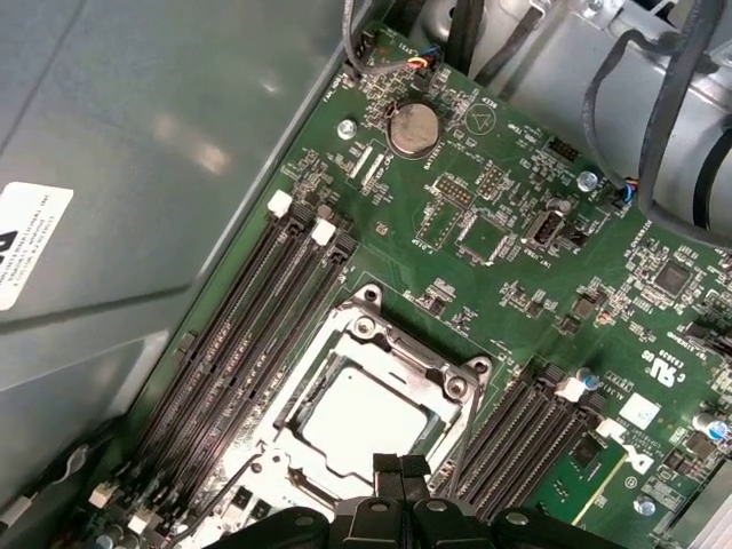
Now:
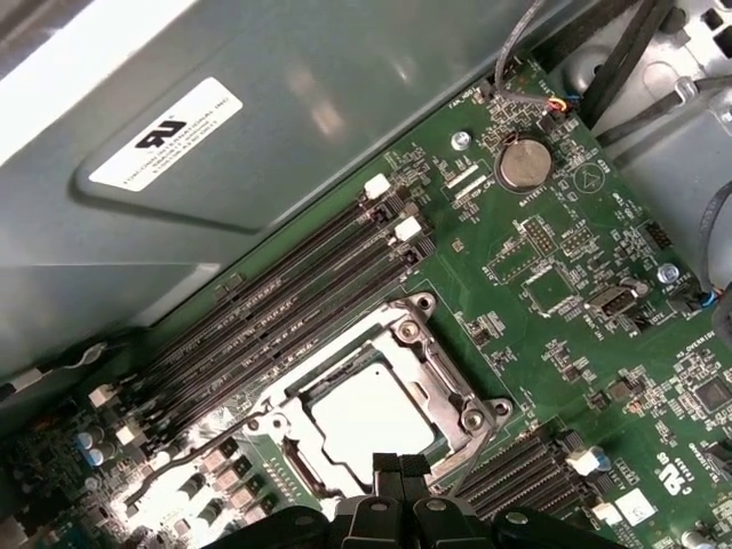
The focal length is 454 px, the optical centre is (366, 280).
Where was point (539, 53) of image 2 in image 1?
[392, 18]
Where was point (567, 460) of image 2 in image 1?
[556, 393]
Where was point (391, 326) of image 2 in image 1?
[347, 328]
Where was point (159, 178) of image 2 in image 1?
[27, 288]
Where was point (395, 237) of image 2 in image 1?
[316, 244]
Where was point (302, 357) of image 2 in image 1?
[277, 387]
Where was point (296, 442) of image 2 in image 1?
[301, 469]
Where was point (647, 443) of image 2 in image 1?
[628, 347]
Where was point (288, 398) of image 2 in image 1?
[279, 431]
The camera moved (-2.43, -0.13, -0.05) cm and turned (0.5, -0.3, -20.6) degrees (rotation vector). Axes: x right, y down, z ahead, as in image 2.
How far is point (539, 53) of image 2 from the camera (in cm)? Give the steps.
In image 1: (392, 18)
Lens distortion: small
Without the rotation = (392, 18) rotated by (-0.5, 0.3, 20.6) degrees = (484, 49)
Shift in x = 484 - 539 = -55 px
Pixels from centre = 484 - 366 = 118 px
Depth = (focal length * move right - pixels from centre * move ahead) / shift = (454 * (-2.43) - 118 * (-0.05)) / (-55) = (-1103.22 - (-5.9)) / (-55) = -1097.32 / (-55) = 20.0 cm
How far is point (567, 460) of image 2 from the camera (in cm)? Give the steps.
In image 1: (556, 393)
Lens distortion: small
Without the rotation = (556, 393) rotated by (-0.5, 0.3, 20.6) degrees = (506, 458)
Shift in x = 506 - 567 = -61 px
Pixels from centre = 506 - 366 = 140 px
Depth = (focal length * move right - pixels from centre * move ahead) / shift = (454 * (-2.43) - 140 * (-0.05)) / (-61) = (-1103.22 - (-7)) / (-61) = -1096.22 / (-61) = 18.0 cm
